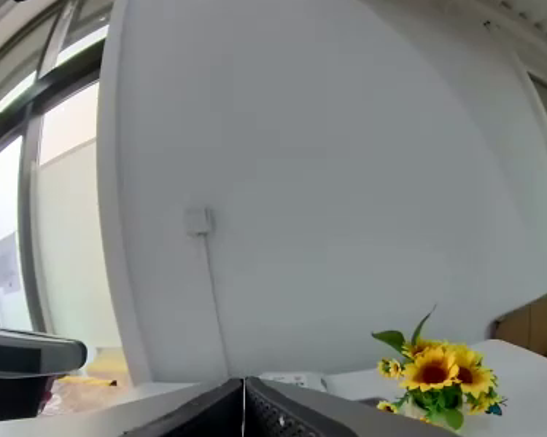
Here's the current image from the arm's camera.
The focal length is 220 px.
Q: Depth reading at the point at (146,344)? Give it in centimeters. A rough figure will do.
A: approximately 59 cm
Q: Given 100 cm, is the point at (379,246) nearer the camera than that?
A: yes
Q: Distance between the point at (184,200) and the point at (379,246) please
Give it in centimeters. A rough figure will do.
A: approximately 64 cm
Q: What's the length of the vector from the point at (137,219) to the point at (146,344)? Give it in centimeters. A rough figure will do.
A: approximately 44 cm
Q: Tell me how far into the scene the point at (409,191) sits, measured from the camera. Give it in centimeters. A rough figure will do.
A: approximately 73 cm
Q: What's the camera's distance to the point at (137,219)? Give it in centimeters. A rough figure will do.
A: approximately 67 cm
